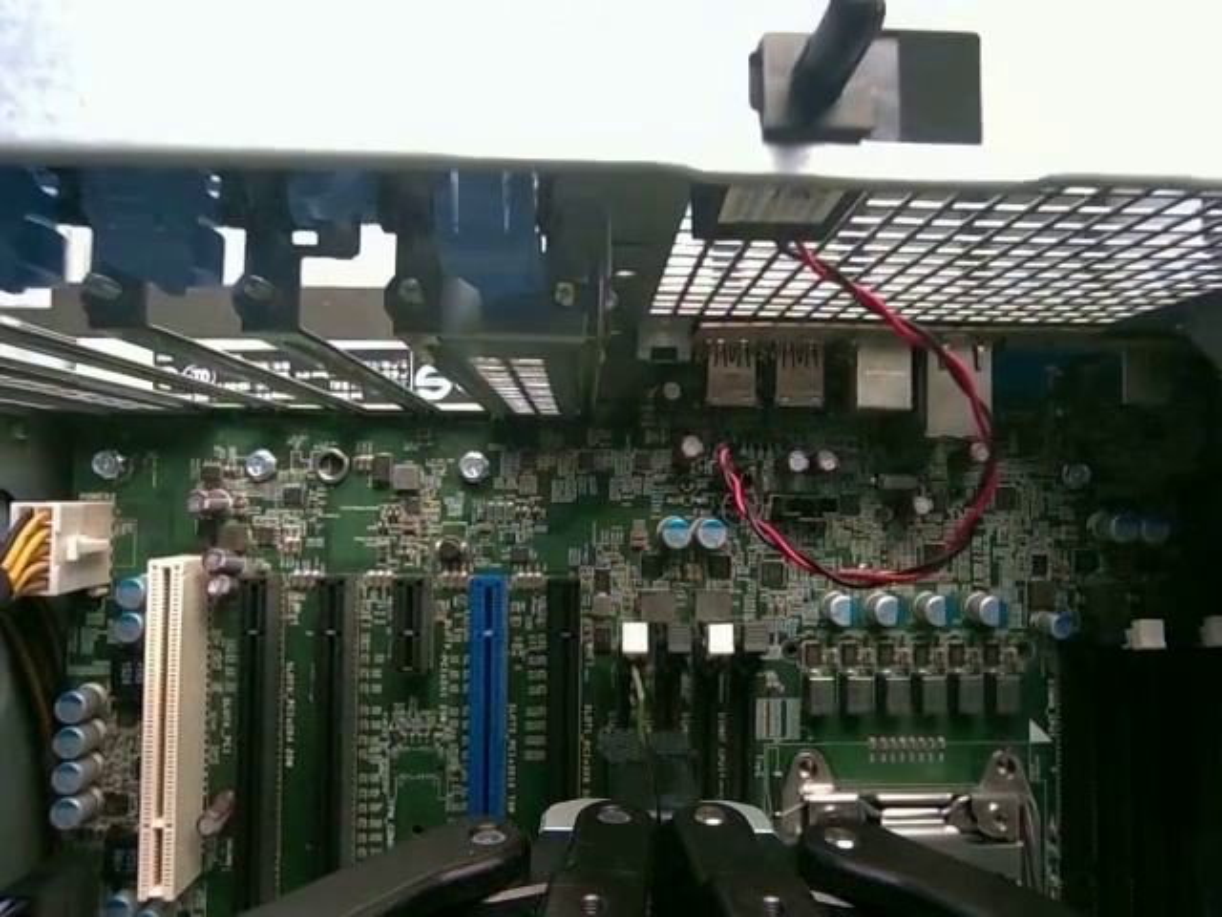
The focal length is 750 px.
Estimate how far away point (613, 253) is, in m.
0.130
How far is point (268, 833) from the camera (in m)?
0.201
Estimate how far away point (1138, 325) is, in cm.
18.0
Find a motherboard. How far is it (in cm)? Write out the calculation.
Location: (455, 616)
Endpoints: (70, 669), (1056, 647)
Apparent size = sqrt((1056 - 70)^2 + (669 - 647)^2) = 986 px
True size: about 27.8 cm
Depth = focal length * true size / apparent size = 750 * 27.8 / 986 = 21.1 cm
